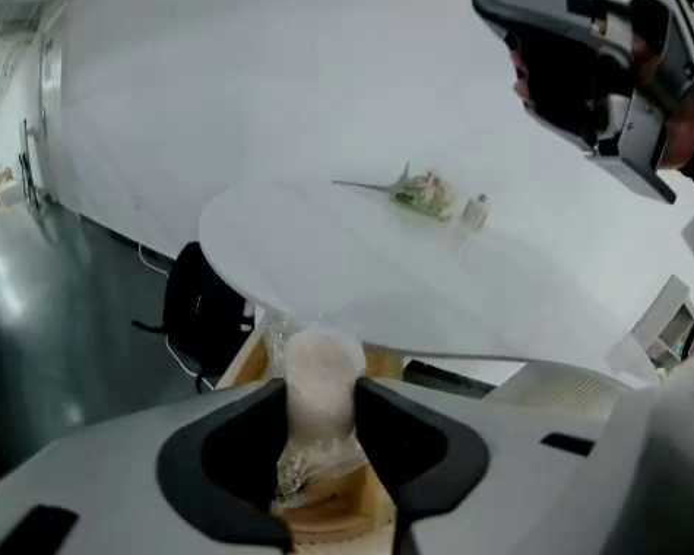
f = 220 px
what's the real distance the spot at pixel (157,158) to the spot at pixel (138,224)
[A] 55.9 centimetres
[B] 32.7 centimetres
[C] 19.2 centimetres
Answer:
A
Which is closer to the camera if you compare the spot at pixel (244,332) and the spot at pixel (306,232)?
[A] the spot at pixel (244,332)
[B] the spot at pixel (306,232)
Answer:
B
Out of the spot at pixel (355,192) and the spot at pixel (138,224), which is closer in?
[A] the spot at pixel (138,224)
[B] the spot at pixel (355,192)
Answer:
B
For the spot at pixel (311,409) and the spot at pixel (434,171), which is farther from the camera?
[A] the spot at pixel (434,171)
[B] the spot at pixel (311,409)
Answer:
A
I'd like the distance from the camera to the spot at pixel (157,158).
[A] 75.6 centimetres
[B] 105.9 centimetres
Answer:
A
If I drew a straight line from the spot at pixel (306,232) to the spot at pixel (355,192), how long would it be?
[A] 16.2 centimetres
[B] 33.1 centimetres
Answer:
B
